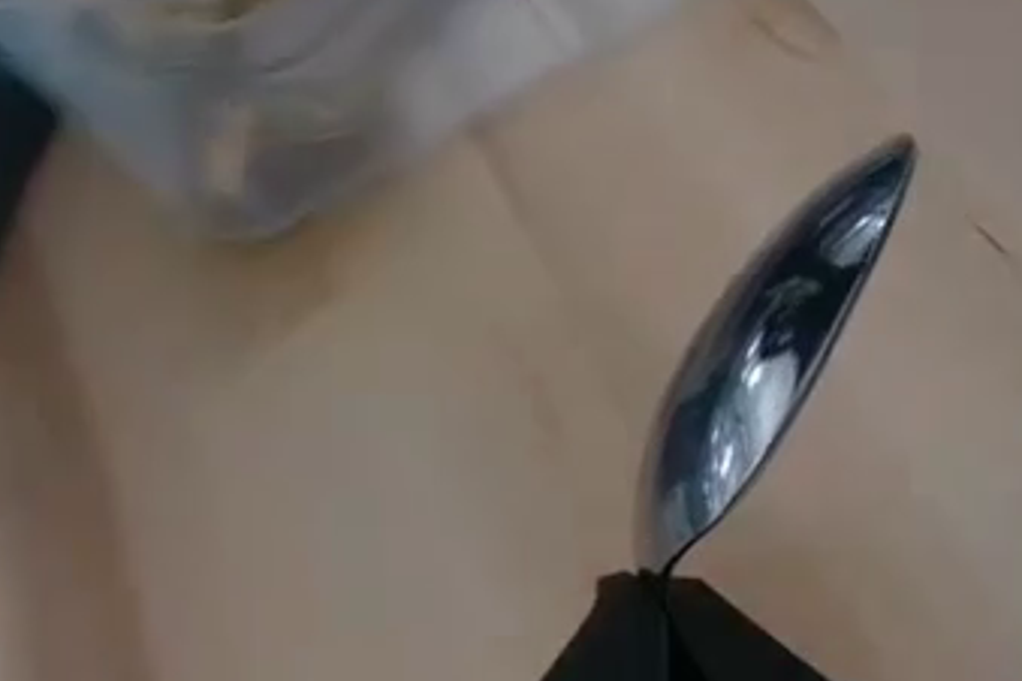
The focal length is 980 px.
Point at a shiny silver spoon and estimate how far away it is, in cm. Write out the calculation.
Position in the image: (770, 332)
Edge pixels: (710, 317), (818, 378)
Apparent size = √((818 − 710)² + (378 − 317)²) = 124 px
True size ≈ 1.4 cm
Distance = focal length × true size ÷ apparent size = 980 × 1.4 ÷ 124 = 11.1 cm
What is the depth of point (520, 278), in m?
0.221
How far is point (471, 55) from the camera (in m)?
0.247
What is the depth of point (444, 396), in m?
0.211
